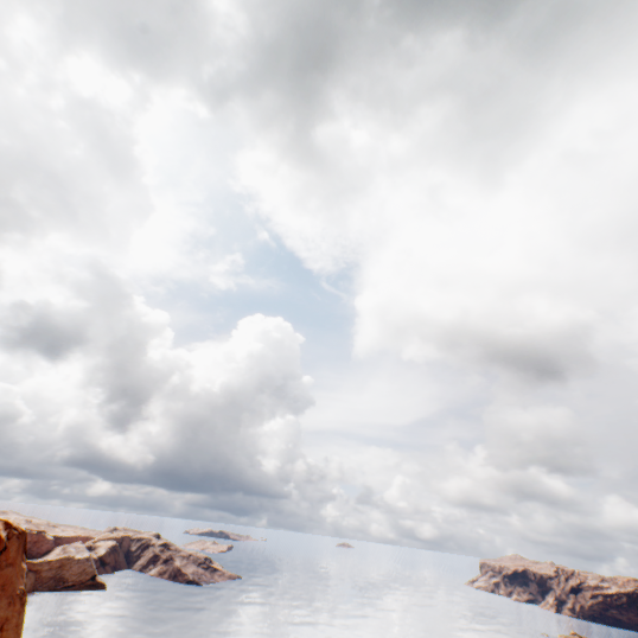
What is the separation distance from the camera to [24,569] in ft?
140

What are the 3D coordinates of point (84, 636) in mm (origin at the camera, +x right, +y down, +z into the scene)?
(-41555, 56010, 66183)

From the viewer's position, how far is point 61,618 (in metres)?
73.2

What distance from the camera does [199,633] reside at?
74618 mm

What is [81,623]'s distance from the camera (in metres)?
72.2

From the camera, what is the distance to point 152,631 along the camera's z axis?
72.7 meters

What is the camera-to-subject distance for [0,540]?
38785mm

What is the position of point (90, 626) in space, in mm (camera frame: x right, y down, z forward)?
(-43414, 58233, 70957)

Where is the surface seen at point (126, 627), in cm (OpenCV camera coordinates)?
(-3757, 5988, 7281)

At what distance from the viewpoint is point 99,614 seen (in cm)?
7815

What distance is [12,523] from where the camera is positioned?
41764 mm

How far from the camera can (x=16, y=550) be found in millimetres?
41241
